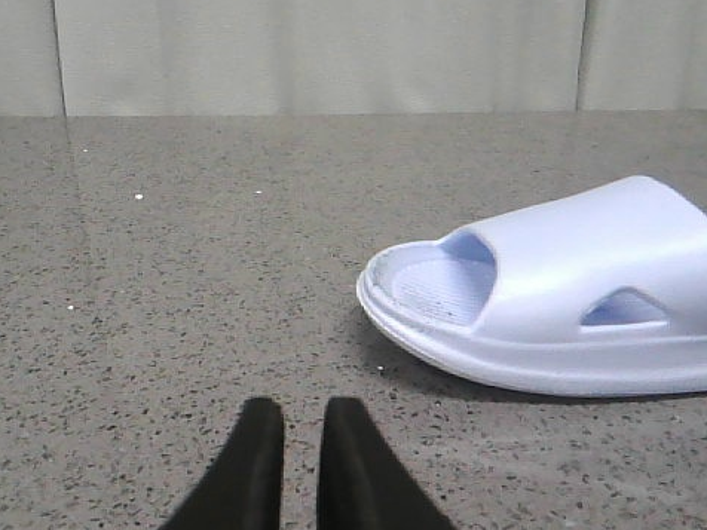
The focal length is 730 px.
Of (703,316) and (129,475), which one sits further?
(703,316)

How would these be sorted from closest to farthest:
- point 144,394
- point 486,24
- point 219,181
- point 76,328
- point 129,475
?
point 129,475 → point 144,394 → point 76,328 → point 219,181 → point 486,24

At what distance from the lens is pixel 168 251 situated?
14.61 inches

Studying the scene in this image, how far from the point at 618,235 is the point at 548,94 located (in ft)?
1.33

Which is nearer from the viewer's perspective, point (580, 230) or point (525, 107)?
point (580, 230)

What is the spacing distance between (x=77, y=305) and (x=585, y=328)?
21.0 centimetres

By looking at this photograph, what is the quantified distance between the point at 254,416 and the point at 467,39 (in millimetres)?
567

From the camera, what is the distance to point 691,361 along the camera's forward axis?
0.27 meters

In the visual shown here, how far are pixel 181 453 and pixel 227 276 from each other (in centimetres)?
12.5

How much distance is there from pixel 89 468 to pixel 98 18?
441 millimetres

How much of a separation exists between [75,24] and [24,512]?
46.0 cm

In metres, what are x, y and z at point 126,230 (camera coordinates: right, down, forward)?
(-0.124, -0.019, 0.393)

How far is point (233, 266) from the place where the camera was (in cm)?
35.8

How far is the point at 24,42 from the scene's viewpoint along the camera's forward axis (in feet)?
1.86

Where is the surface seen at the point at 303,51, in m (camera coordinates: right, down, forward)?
(-0.043, -0.183, 0.619)

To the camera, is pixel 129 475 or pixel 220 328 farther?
pixel 220 328

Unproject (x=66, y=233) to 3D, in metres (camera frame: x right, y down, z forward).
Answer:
(-0.156, -0.017, 0.388)

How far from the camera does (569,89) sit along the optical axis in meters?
0.65

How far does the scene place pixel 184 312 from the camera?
317 mm

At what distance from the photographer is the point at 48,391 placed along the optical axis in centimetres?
26.2

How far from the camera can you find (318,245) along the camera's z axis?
0.38 m

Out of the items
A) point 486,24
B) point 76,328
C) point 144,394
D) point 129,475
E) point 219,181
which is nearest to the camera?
point 129,475

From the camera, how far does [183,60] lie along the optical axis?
59.0 cm
